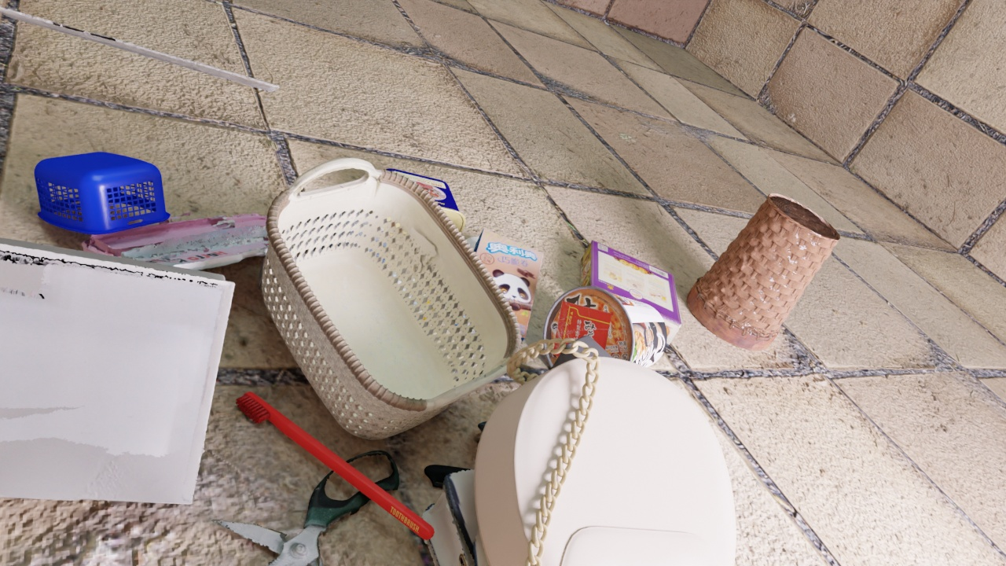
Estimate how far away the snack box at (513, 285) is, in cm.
89.7
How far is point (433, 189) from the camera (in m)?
0.970
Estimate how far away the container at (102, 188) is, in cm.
71.7
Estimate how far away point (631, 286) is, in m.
1.048
